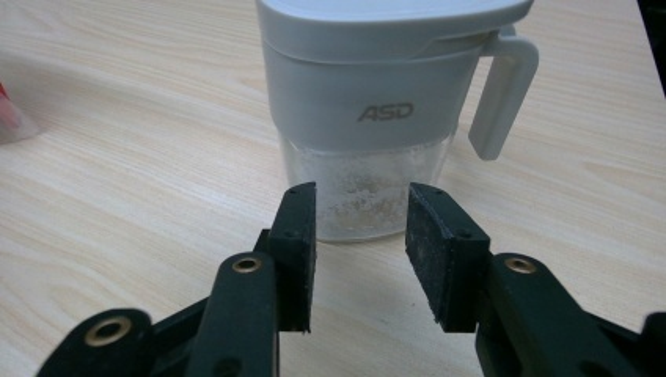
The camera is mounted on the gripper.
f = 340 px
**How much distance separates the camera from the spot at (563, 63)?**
Along the camera's viewing axis, the spot at (563, 63) is 11.0 in out.

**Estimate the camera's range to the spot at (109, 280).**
The spot at (109, 280) appears at a camera distance of 6.4 in.

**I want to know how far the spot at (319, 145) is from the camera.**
The scene depth at the spot at (319, 145) is 5.1 in.

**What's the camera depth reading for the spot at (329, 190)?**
From the viewpoint of this photo, the spot at (329, 190) is 5.8 in away.

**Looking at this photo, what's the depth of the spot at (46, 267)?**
The scene depth at the spot at (46, 267) is 6.5 in.

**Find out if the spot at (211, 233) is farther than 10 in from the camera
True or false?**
False

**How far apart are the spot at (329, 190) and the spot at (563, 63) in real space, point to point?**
Going straight from the spot at (329, 190) to the spot at (563, 63) covers 10.1 in.

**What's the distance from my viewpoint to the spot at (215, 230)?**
Looking through the camera, the spot at (215, 230) is about 7.1 in away.

